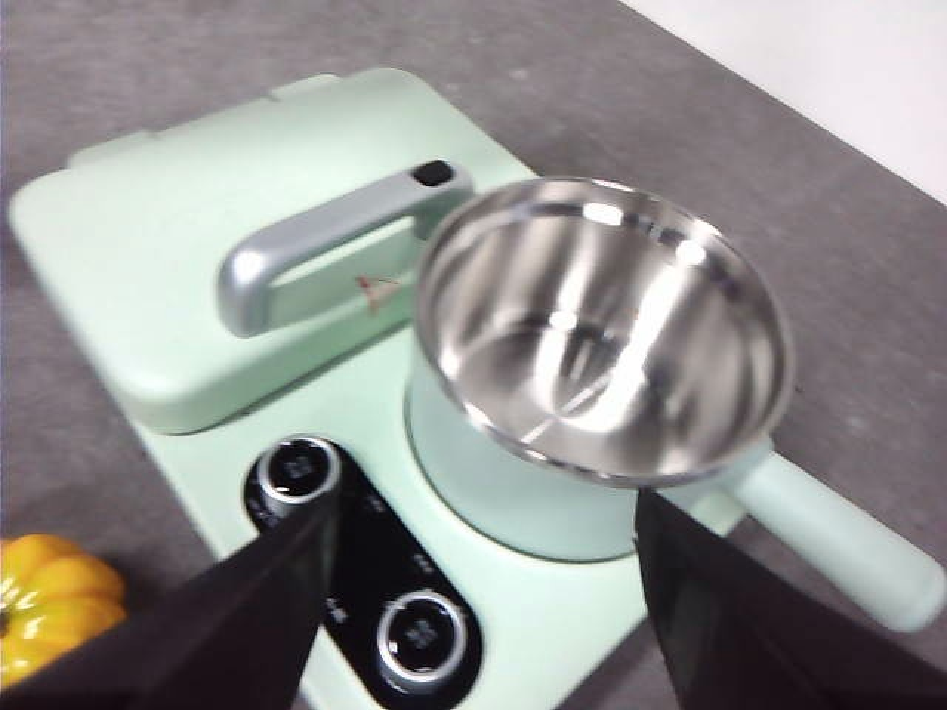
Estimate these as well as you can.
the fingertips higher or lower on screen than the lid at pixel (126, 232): lower
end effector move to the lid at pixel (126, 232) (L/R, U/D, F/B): left 178 mm, then up 7 mm, then forward 228 mm
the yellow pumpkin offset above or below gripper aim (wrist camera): down 117 mm
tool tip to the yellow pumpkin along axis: 110 mm
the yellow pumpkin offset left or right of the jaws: left 171 mm
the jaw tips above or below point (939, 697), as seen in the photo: above
